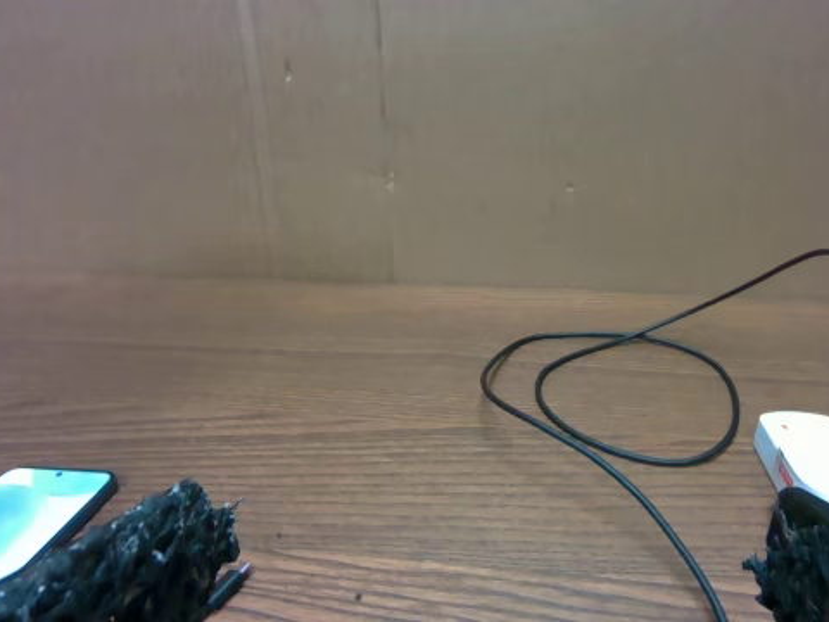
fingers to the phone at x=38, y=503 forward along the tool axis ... 17.7 cm
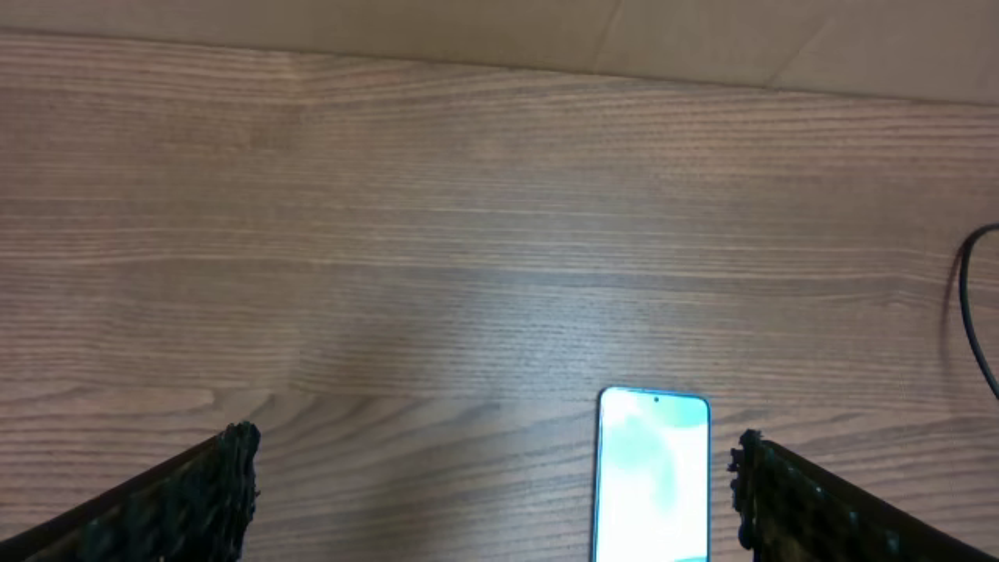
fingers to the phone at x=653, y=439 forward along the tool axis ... 18.5 cm
